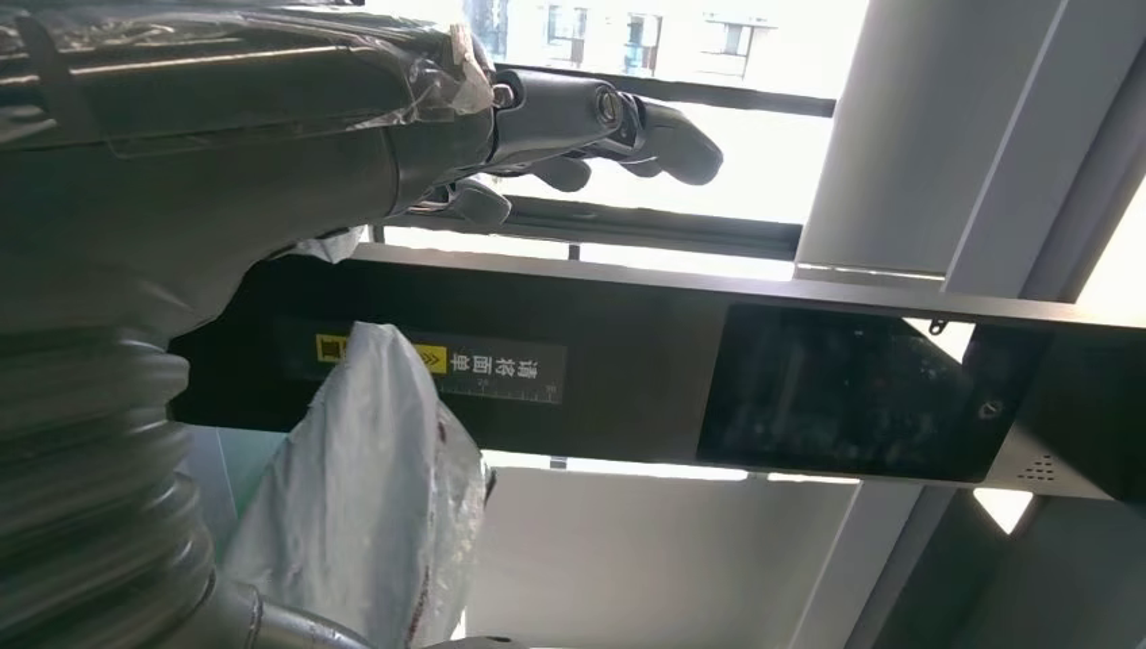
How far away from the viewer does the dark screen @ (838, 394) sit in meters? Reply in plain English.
The dark screen @ (838, 394) sits 0.429 m from the camera.

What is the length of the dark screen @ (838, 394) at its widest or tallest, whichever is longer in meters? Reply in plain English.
At full length, the dark screen @ (838, 394) measures close to 0.233 m.

